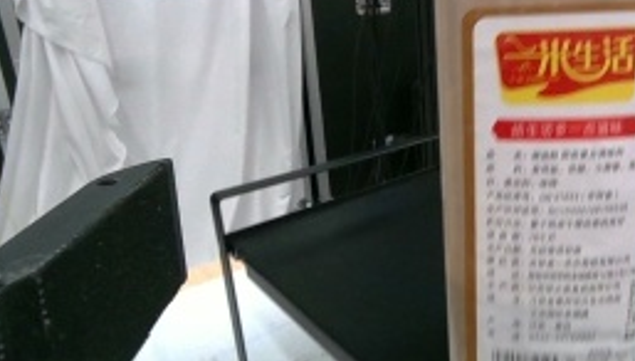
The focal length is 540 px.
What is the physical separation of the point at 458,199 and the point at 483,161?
0.015m

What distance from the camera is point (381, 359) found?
243 millimetres

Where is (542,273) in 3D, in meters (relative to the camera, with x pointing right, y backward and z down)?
(0.067, -0.155, 0.028)

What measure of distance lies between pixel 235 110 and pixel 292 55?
28.5 cm

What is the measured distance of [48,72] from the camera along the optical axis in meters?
1.637

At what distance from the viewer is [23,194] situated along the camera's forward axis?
1.664 meters

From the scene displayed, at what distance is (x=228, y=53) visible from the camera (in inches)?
74.63

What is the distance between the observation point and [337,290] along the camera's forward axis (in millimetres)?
301

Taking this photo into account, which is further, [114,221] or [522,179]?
[522,179]

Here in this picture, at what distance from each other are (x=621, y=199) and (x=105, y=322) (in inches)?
5.27

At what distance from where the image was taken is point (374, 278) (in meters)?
0.308

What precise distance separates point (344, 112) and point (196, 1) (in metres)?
0.683

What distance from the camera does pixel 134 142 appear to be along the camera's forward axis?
1835mm

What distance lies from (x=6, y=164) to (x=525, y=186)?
1.771m

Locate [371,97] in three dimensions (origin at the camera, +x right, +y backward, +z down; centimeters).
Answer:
(22.5, -215.8, -33.7)

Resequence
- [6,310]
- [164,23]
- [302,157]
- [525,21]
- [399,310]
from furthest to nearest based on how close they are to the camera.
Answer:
1. [302,157]
2. [164,23]
3. [399,310]
4. [525,21]
5. [6,310]

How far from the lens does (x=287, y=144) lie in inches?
80.36

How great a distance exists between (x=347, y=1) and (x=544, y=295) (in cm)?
200.9

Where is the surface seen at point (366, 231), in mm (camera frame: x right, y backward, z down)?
(35, -367, 34)

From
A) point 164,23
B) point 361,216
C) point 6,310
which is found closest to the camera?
point 6,310

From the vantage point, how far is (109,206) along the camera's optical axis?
0.268 feet

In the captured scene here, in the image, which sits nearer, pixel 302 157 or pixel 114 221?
pixel 114 221

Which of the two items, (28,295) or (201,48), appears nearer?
(28,295)
